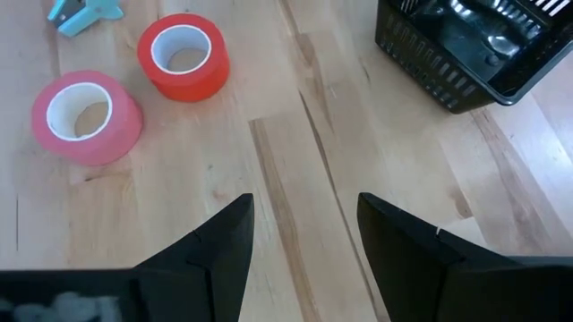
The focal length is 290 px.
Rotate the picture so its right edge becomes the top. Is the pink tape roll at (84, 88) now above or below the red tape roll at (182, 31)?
Below
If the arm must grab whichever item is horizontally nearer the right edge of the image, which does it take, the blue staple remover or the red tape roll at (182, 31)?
The red tape roll
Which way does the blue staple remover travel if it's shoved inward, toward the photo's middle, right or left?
Right
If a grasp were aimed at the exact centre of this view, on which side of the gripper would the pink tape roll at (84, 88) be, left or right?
Left
